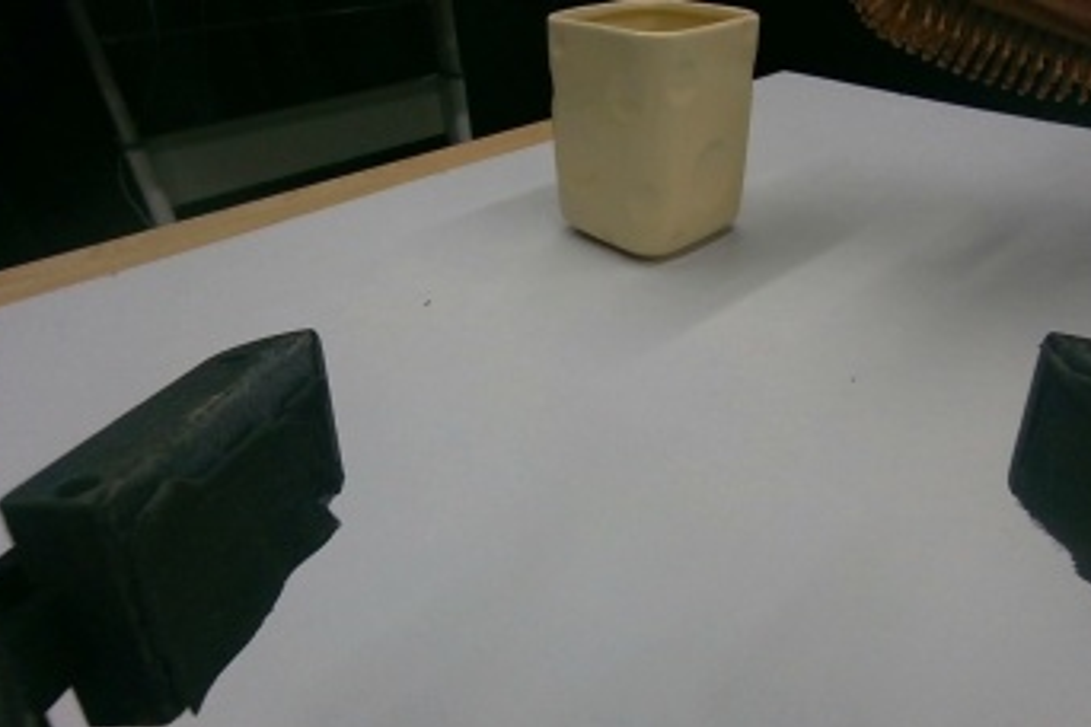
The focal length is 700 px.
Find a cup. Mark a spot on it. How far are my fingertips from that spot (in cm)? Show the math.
Where the fingertips would meet: pixel (690, 395), depth ~ 11.2 cm
Cup: pixel (649, 55), depth ~ 29.6 cm
Ahead = object depth - fingertip depth = 29.6 - 11.2 = 18.4 cm
Right of the fingertips ~ -0.1 cm
Down from the fingertips ~ -14.2 cm
Straight-line distance = sqrt(ahead**2 + right**2 + down**2) = sqrt(18.4**2 + (-0.1)**2 + (-14.2)**2) = 23.2 cm
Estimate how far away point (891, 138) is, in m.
0.53
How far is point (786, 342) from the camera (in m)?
0.30
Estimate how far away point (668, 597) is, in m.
0.20
